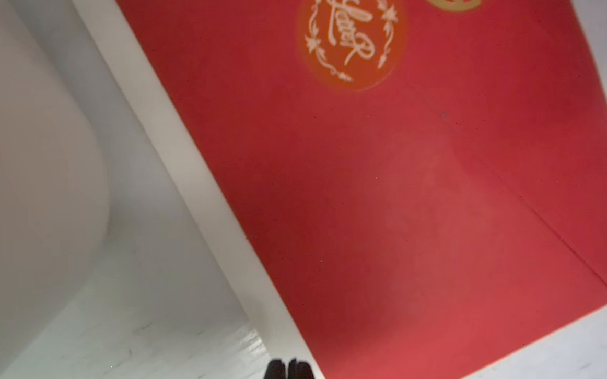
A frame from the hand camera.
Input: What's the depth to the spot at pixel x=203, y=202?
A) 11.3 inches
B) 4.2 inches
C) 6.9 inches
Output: B
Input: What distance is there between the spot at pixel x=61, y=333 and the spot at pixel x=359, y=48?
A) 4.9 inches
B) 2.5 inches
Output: A
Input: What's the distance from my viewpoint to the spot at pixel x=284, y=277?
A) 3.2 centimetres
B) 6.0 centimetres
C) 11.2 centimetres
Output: C
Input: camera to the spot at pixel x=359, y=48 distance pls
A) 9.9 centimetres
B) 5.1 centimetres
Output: A
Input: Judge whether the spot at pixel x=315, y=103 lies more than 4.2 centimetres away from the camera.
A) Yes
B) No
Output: A
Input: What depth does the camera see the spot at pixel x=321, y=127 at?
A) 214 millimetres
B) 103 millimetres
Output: B
